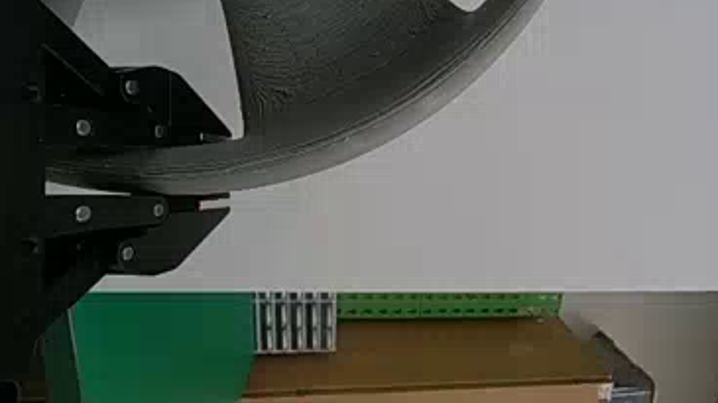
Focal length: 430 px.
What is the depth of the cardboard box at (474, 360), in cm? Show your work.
Real span ≈ 100.9 cm
Edge pixels: (256, 360), (600, 360)
Span in the image = 600 - 256 = 344 px
Distance from the camera = focal length × real span / span in the image = 430 × 100.9 / 344 = 126.1 cm
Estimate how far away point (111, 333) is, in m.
0.449
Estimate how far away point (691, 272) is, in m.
0.423
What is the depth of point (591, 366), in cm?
124.7
